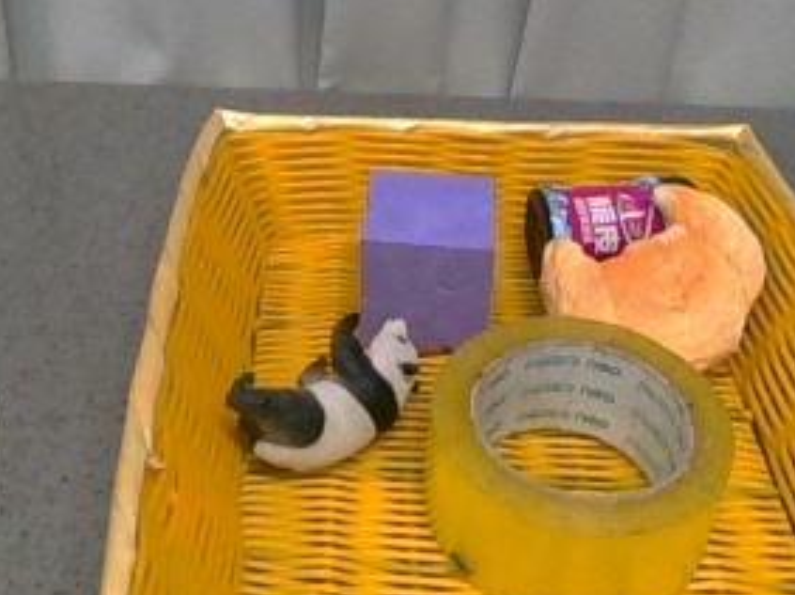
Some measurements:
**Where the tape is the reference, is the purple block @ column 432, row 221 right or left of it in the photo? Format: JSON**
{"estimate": "left"}

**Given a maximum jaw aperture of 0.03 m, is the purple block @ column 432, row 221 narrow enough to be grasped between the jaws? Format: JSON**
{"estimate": false}

